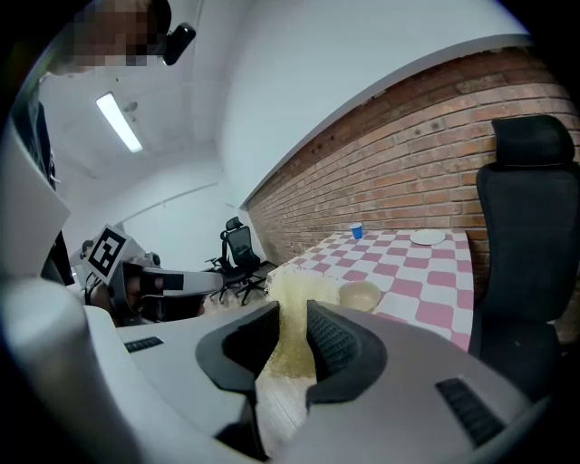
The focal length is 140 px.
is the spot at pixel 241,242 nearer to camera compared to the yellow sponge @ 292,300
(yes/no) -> no
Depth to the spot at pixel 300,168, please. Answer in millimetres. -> Approximately 1122 mm.
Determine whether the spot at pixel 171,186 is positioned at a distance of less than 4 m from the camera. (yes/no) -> yes
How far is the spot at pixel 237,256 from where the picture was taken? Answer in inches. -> Maybe 86.3 in.
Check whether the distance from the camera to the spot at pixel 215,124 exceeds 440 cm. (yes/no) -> no
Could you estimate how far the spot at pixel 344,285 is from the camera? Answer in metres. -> The spot at pixel 344,285 sits about 0.375 m away.
